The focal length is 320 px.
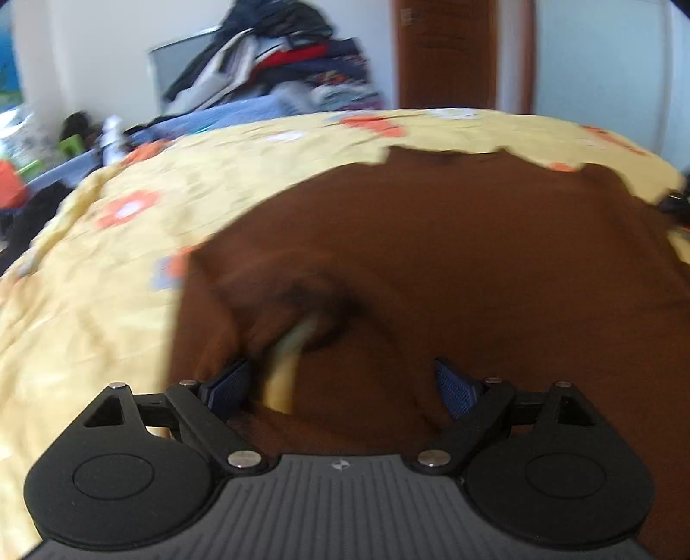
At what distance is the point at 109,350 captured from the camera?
0.17 metres

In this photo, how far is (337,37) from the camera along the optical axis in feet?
5.61

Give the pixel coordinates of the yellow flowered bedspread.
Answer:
(108, 280)

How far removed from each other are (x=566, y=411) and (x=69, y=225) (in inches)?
19.76

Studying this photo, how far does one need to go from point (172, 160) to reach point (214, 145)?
0.07 metres

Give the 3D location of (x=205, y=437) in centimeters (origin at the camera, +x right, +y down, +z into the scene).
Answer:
(-3.2, 3.6, 6.6)

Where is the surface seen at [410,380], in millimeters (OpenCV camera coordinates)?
(31, 41, 135)

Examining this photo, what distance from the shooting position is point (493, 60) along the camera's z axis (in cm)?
188.3

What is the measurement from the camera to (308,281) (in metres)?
0.17

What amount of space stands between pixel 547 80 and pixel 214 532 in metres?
1.67

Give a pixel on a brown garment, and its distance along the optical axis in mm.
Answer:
[453,259], 198 mm

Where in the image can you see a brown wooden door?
(444, 52)

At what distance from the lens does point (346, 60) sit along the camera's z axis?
5.348 feet

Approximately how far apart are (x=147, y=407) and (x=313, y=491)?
6.2 centimetres

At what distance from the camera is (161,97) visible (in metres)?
1.79

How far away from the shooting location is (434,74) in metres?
1.96

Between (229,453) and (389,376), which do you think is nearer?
(229,453)

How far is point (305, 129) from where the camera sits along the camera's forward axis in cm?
48.0

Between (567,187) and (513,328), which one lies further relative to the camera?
(567,187)
